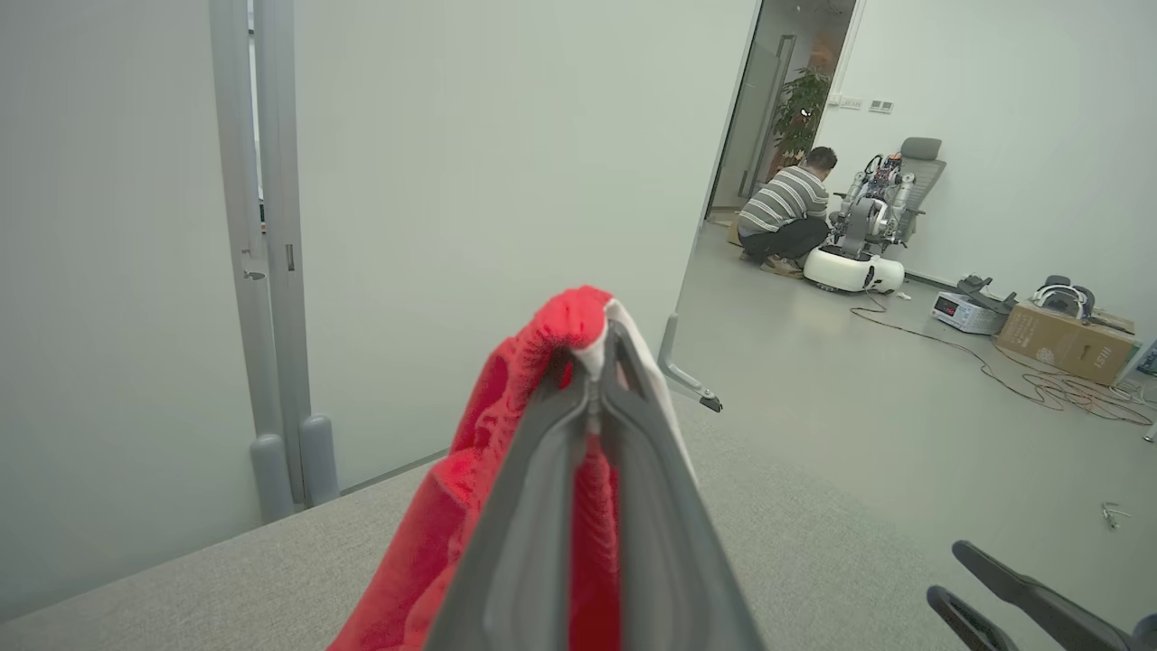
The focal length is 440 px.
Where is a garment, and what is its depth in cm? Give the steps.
Pixel: (789, 200)
Opposite edges: (742, 209), (824, 188)
Size in pixels = √((824 - 742)² + (209 - 188)²) = 85 px
True size ≈ 47.7 cm
Depth = focal length · true size / size in pixels = 440 · 47.7 / 85 = 246.9 cm
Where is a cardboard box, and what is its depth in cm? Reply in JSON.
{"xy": [1042, 335], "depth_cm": 197.9}
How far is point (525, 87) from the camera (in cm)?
65.9
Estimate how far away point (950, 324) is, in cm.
228.6
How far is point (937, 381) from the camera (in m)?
1.70
